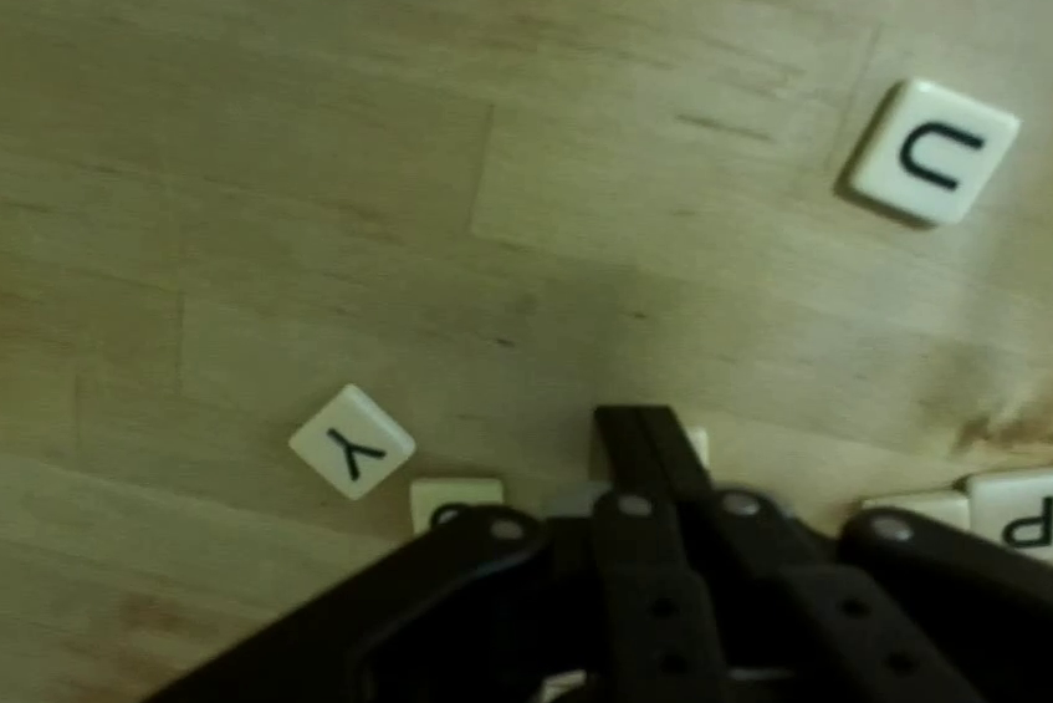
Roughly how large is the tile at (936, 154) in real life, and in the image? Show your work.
Physical size ≈ 2.0 cm
Endpoints: (876, 126), (989, 179)
Apparent size = √((989 - 876)² + (179 - 126)²) = 125 px
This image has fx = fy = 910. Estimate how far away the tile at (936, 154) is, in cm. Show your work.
Distance from the camera = focal length · physical size / apparent size = 910 · 2.0 / 125 = 14.6 cm
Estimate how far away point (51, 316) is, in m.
0.18
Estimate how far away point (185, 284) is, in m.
0.17
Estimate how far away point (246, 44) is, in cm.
15.2
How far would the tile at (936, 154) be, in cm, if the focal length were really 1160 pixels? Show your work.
Distance from the camera = focal length · physical size / apparent size = 1160 · 2.0 / 125 = 18.6 cm
